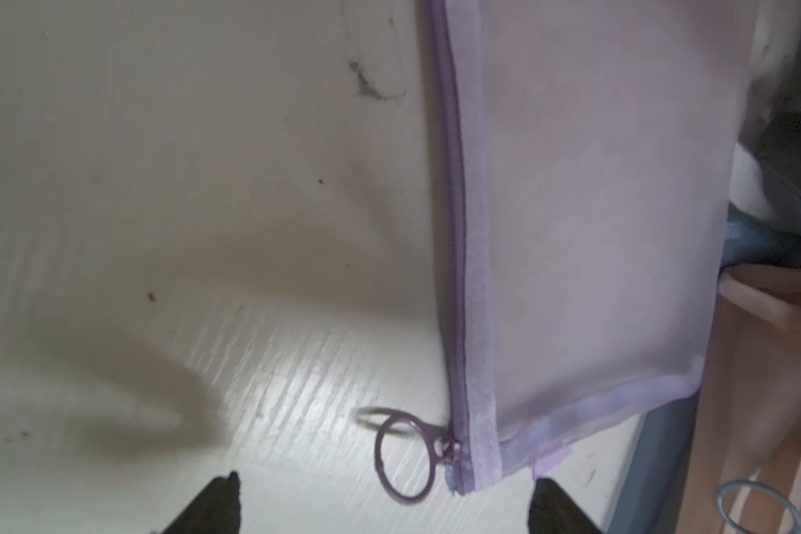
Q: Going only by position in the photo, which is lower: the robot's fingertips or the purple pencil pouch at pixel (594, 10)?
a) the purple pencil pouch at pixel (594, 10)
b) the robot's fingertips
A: b)
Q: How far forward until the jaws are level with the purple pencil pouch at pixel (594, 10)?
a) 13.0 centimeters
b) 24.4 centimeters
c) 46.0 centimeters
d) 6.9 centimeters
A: d)
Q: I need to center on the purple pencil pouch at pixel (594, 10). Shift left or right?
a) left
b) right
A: b)
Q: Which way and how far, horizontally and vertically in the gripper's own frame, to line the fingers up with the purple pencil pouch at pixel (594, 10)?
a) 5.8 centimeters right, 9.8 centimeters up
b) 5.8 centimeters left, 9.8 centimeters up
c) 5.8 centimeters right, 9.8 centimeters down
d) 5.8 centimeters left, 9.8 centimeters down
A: a)
